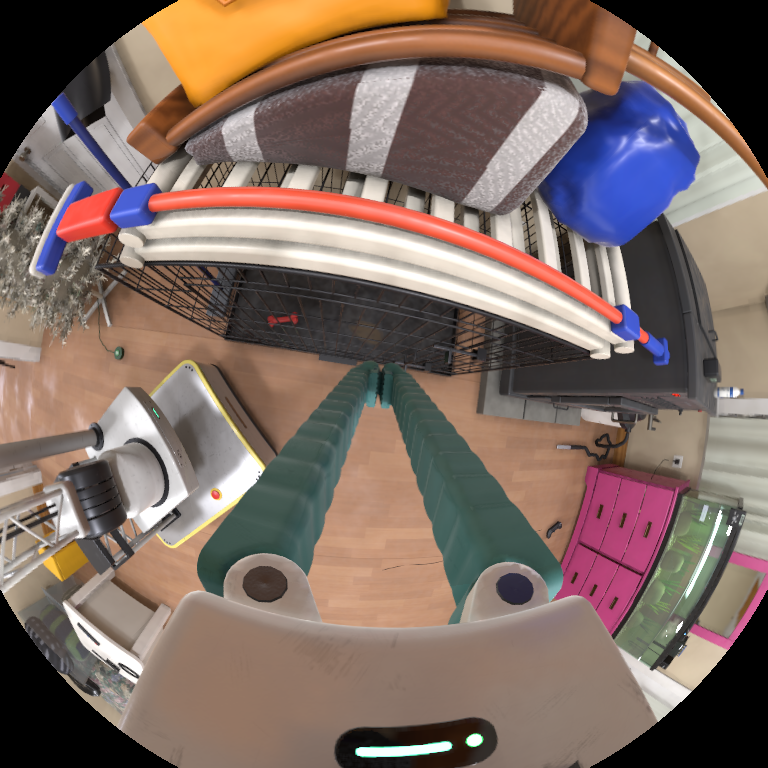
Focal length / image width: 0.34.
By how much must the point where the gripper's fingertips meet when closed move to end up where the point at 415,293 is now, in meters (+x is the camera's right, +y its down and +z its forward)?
(0.050, -0.128, 0.054)

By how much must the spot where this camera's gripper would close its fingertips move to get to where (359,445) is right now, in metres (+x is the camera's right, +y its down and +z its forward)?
(-0.102, 0.269, 0.819)

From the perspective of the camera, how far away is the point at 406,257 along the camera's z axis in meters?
0.29

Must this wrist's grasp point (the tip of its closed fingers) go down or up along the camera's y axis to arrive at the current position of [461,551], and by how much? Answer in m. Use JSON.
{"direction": "down", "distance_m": 0.054}

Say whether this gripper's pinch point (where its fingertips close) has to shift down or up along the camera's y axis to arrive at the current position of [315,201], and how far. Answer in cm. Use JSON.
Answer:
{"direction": "up", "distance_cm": 18.2}

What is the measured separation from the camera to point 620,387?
0.55 meters

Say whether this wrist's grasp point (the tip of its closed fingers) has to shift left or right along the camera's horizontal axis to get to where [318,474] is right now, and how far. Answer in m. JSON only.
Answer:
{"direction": "left", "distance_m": 0.019}

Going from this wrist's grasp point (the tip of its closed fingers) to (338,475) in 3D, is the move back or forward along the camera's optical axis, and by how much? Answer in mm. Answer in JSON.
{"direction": "back", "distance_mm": 175}

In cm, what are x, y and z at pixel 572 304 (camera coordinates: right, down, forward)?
(28.6, -12.1, 31.4)

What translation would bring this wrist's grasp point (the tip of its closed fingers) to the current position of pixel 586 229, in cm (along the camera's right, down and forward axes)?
(36.3, -27.2, 0.5)

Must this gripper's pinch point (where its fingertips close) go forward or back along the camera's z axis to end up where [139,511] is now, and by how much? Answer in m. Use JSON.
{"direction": "forward", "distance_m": 0.081}

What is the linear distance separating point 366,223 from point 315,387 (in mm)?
901

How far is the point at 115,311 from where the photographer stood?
2.813ft

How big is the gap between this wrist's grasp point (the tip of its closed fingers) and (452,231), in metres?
0.19

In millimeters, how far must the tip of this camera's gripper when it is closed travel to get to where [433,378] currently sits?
926

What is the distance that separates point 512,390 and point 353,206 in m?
1.09

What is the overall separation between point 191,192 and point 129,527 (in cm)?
175.4

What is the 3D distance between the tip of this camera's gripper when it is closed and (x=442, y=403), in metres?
0.95

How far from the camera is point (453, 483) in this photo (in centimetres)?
9.2

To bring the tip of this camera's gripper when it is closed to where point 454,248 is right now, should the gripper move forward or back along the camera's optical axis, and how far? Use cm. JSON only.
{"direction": "back", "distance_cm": 2.9}
